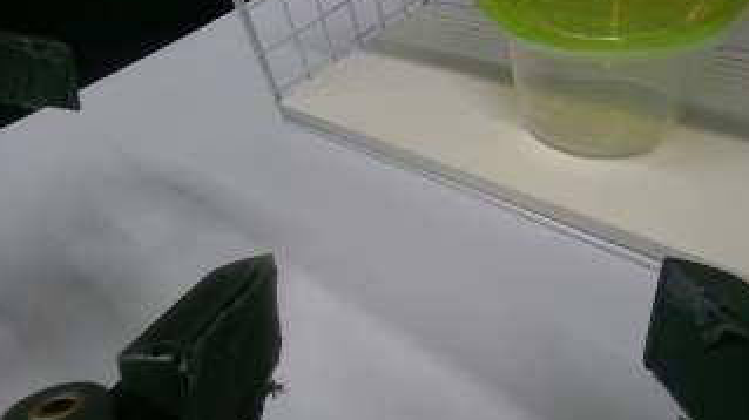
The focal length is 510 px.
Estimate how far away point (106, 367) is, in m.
0.223
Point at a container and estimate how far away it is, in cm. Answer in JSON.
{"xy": [616, 43], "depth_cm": 18.9}
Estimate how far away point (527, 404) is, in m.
0.180
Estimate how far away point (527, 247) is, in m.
0.229
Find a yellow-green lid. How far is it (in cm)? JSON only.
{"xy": [583, 17], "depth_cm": 20.7}
